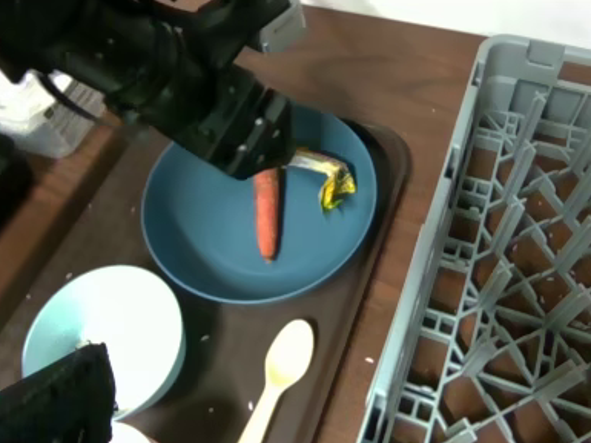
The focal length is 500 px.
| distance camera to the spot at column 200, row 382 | 40.7cm. |
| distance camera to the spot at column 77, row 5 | 24.0cm. |
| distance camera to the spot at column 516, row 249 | 41.8cm. |
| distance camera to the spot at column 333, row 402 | 38.6cm. |
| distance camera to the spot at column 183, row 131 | 33.5cm. |
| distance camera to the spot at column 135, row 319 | 43.2cm. |
